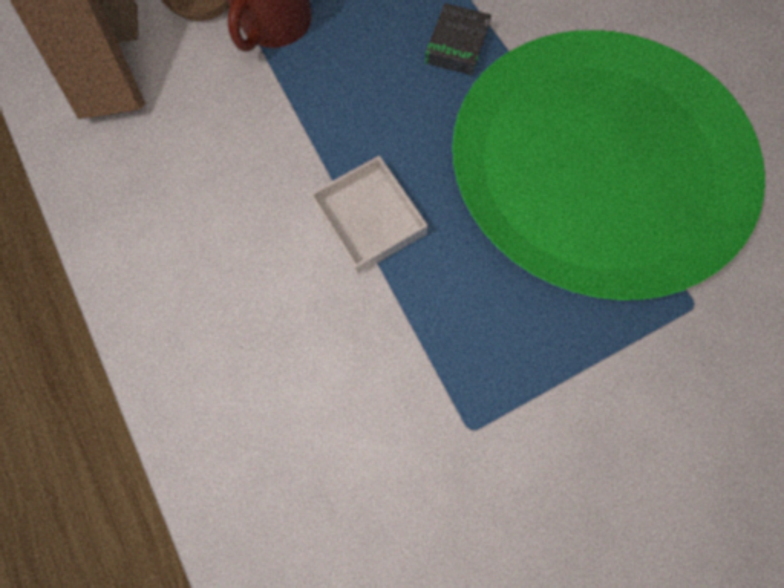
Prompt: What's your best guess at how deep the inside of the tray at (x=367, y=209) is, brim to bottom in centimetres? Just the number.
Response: 1.4

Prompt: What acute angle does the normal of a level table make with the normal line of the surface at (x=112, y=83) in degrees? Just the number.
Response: 55

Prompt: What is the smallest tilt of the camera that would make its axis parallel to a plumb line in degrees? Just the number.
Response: 15

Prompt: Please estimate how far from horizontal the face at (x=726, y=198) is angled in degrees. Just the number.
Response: 25

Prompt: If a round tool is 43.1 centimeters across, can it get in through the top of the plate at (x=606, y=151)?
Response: No

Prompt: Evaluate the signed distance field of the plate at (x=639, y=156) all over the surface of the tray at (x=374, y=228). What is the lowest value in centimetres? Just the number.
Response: 3.5

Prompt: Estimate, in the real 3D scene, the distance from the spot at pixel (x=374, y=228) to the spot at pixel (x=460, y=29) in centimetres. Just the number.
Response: 20.1

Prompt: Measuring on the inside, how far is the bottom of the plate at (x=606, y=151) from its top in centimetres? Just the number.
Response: 1.4

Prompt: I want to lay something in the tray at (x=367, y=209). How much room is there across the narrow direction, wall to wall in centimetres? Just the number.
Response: 6.1

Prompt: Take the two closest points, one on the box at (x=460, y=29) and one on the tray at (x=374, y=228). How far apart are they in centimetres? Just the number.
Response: 11.3

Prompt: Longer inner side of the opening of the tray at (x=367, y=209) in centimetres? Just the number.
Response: 6.9

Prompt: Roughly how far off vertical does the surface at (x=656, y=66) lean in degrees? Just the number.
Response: 63

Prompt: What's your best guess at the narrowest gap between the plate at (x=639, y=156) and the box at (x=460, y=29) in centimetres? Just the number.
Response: 1.3

